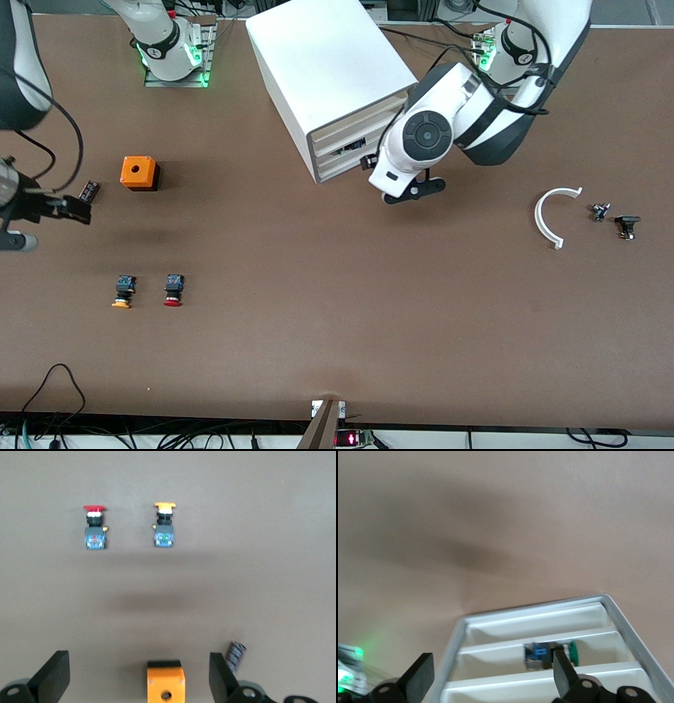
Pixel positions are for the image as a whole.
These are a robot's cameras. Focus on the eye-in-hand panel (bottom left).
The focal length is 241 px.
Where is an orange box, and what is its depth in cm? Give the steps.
Location: (166, 686)
Edges: (146, 687), (185, 687)
Size in the image = 185 - 146 = 39 px
Actual size ≈ 7.4 cm
Distance = focal length * actual size / size in the image = 241 * 7.4 / 39 = 45.7 cm
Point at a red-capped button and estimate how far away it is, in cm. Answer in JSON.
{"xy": [94, 529], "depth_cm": 43.1}
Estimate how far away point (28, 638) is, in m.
0.493
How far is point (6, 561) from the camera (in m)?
0.462
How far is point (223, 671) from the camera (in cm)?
12.3
